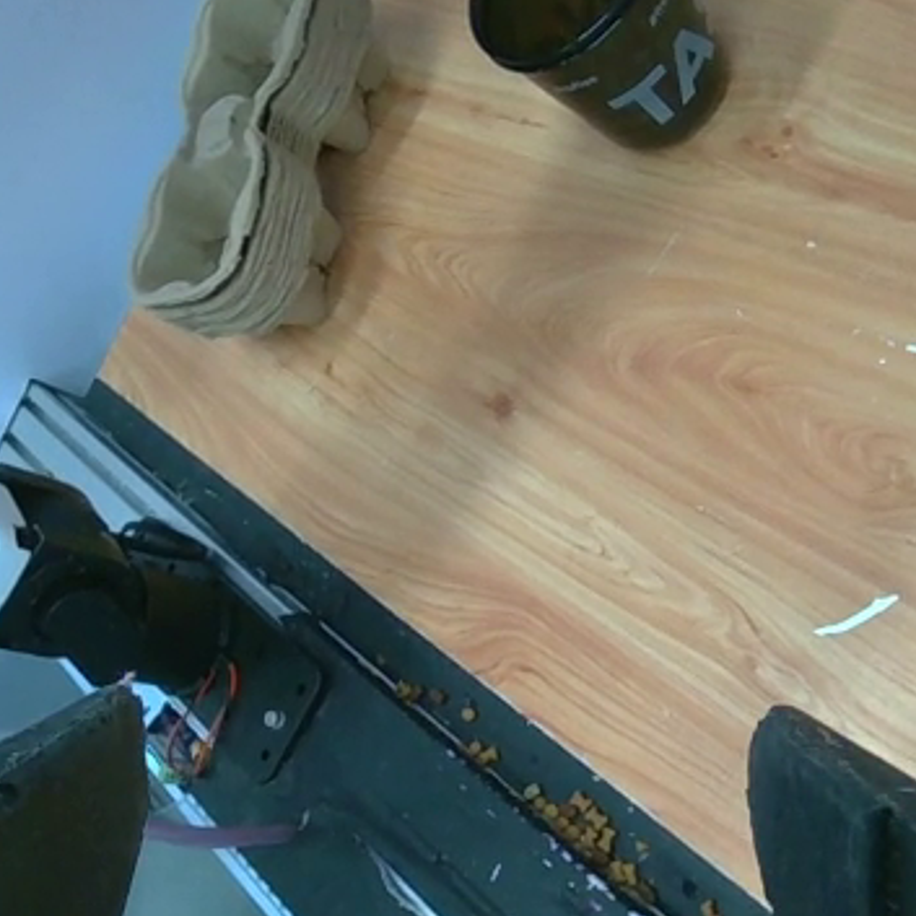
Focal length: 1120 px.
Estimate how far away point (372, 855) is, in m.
0.53
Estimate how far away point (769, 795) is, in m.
0.14
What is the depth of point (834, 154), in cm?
46.9
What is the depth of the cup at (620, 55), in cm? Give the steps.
True size ~ 10.2 cm
Edges: (489, 55), (722, 55)
Size in the image = 722 - 489 = 233 px
Distance from the camera = focal length * true size / size in the image = 1120 * 10.2 / 233 = 49.0 cm
